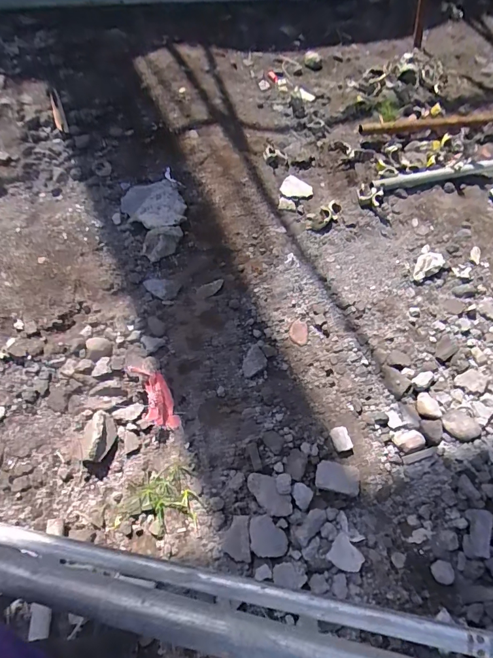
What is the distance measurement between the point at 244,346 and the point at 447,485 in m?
0.77

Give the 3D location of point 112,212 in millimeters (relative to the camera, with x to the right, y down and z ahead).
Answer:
(-544, -469, 1626)

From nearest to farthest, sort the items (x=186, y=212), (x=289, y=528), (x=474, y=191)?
(x=289, y=528) < (x=186, y=212) < (x=474, y=191)

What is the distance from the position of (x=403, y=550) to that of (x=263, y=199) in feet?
4.54

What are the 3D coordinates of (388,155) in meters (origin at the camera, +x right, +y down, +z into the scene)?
(0.716, -0.875, 2.034)

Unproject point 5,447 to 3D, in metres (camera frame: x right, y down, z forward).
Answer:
(-0.740, 0.364, 1.234)

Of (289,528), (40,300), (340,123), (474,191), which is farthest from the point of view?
(340,123)

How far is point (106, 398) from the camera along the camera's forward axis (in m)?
1.30

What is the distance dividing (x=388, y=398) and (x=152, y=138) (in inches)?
65.45

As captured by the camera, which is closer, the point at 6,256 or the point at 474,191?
the point at 6,256

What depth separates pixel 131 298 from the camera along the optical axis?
1472 mm

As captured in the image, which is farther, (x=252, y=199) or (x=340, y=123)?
(x=340, y=123)

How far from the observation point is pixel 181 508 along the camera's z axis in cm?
120.2

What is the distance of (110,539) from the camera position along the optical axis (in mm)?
1150

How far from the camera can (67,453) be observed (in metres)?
1.24

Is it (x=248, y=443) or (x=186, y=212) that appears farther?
(x=186, y=212)

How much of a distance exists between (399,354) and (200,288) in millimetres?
748

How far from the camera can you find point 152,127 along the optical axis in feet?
6.44

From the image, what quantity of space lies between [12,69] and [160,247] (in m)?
1.16

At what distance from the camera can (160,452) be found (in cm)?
126.3

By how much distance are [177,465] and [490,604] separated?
0.97 metres

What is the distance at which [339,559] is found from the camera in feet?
3.68

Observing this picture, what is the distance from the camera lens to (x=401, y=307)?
4.968ft
